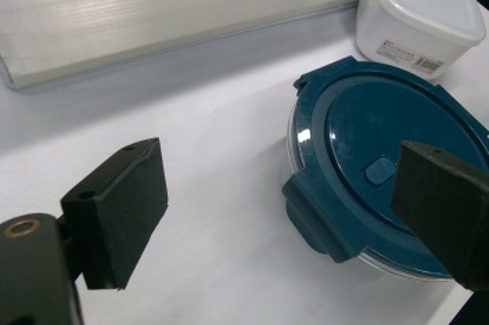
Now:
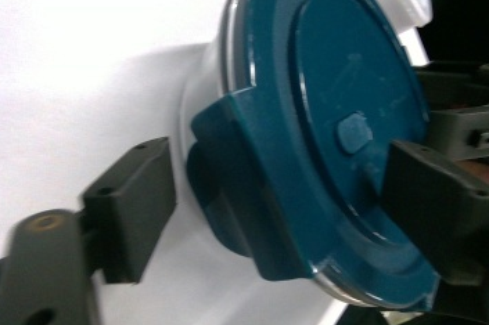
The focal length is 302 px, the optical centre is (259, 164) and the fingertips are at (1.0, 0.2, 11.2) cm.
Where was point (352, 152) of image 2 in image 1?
[380, 183]
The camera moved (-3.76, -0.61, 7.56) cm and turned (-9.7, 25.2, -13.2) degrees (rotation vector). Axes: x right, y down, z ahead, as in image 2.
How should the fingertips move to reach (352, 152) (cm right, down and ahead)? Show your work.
In image 1: (380, 183)
Lens distortion: small
Without the rotation = (380, 183) rotated by (9.7, -25.2, 13.2) degrees = (241, 142)
Shift in x = 241 - 352 = -111 px
Pixels from centre = 241 - 259 = -18 px
Depth = (focal length * move right - pixels from centre * move ahead) / shift = (302 * (-3.76) - (-18) * 7.56) / (-111) = (-1135.52 - (-136.08)) / (-111) = -999.44 / (-111) = 9.0 cm
Right of the camera = (x - centre x) * depth / focal length = (352 - 259) * 9.0 / 302 = 2.8 cm
Down from the camera = (y - centre y) * depth / focal length = (152 - 164) * 9.0 / 302 = -0.4 cm
Offset = (right, down, depth) - fingertips = (2.8, -0.4, 9.0) - (1.0, 0.2, 11.2) = (1.8, -0.6, -2.2) cm
Between the fingers? maybe
